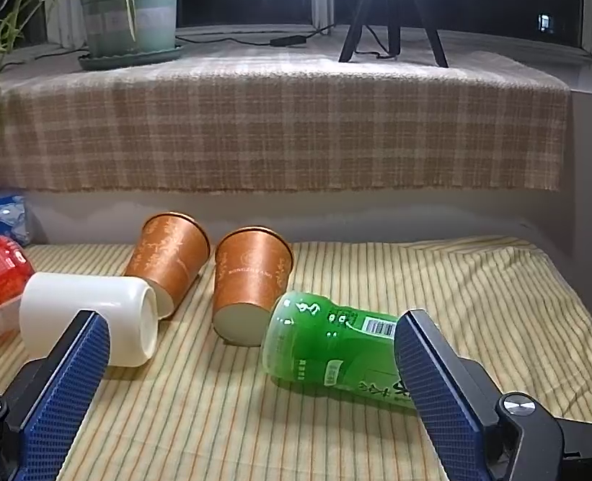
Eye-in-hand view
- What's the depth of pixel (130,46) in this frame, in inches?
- Around 19.5 inches.
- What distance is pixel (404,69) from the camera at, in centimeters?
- I'd estimate 44.6 centimeters.
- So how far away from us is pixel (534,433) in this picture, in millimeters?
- I'd estimate 71 millimeters.
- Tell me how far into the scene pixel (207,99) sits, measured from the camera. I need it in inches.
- Roughly 17.1 inches from the viewpoint.
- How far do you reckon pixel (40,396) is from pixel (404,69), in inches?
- About 18.2 inches, straight-line.
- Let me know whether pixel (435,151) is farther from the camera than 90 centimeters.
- no
